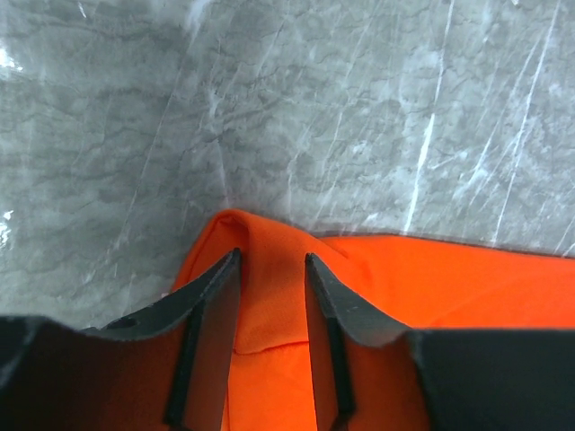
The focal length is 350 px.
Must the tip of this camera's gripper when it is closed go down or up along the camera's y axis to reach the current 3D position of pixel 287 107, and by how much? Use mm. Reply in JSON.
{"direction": "up", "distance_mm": 67}

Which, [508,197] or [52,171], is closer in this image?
[52,171]

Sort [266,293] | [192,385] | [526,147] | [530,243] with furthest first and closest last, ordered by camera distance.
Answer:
[530,243] > [526,147] > [266,293] > [192,385]

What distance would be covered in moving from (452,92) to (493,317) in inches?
7.61

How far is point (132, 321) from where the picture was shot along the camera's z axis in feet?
0.25

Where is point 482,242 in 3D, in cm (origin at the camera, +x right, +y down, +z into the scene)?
(15.7, 2.0, 27.9)

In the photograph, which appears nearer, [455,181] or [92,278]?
[92,278]

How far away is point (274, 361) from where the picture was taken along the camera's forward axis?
178 millimetres

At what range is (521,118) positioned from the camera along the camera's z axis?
0.809 ft

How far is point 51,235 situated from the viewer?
0.13 meters

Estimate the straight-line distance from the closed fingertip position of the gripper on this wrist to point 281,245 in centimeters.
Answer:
1.0

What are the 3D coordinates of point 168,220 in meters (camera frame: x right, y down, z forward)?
(-0.049, 0.001, 0.147)

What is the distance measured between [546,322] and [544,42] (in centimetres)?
26.5

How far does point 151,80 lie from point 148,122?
15 mm

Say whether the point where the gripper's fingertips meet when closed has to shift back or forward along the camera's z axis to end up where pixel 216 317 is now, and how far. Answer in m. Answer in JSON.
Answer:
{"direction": "back", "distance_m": 0.049}

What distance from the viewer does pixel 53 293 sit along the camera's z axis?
0.14 m

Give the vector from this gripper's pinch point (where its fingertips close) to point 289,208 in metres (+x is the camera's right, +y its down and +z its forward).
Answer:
(0.008, -0.022, 0.027)

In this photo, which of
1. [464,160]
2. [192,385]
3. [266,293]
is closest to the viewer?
[192,385]

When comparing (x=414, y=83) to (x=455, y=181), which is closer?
(x=414, y=83)

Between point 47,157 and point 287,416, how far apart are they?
17.6cm

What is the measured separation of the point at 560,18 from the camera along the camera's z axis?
0.746 feet

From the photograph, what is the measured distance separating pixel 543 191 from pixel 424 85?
189 mm

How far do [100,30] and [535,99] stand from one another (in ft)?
0.89

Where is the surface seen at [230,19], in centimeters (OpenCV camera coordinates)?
(-2.1, -7.5, 13.1)

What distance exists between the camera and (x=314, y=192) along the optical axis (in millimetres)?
180

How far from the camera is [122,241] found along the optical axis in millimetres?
141

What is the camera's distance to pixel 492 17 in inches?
7.78
